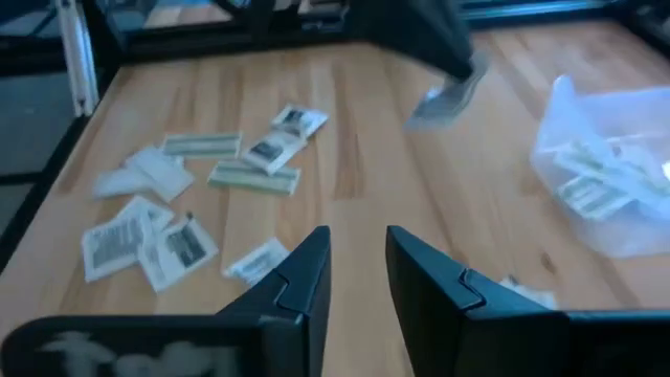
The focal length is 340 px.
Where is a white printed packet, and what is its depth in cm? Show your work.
Position in the image: (254, 266)
Opposite edges: (239, 277), (283, 247)
Size in pixels = sqrt((283 - 239)^2 + (277 - 247)^2) = 53 px
Physical size ≈ 4.2 cm
Distance = focal length * physical size / size in pixels = 340 * 4.2 / 53 = 26.9 cm
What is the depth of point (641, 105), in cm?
31.2
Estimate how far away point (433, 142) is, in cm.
35.5
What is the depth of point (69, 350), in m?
0.033
